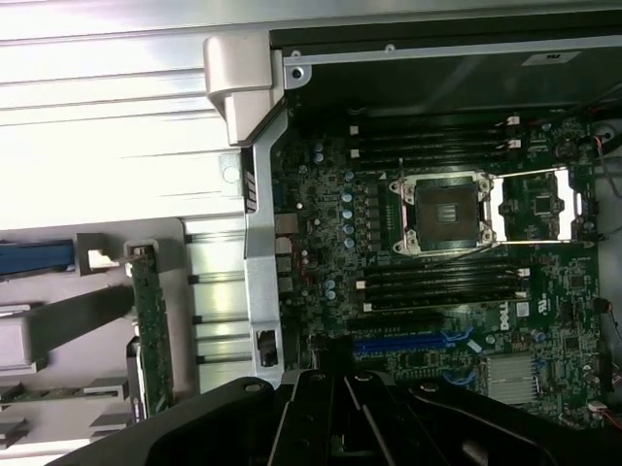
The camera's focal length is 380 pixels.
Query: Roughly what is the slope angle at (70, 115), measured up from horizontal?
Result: about 0°
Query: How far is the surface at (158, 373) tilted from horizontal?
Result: about 87°
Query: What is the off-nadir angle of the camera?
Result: about 1°
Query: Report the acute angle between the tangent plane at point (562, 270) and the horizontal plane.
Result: about 2°
